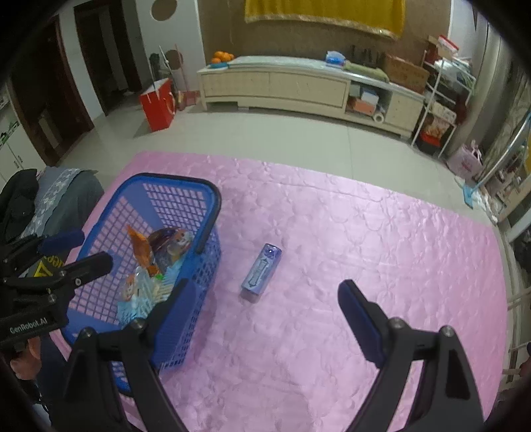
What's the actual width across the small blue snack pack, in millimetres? 32 mm
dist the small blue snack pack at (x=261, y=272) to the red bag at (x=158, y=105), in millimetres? 1537 mm
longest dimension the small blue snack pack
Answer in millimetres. 89 mm
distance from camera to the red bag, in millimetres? 1167 mm
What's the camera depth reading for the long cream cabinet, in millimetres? 1146 mm
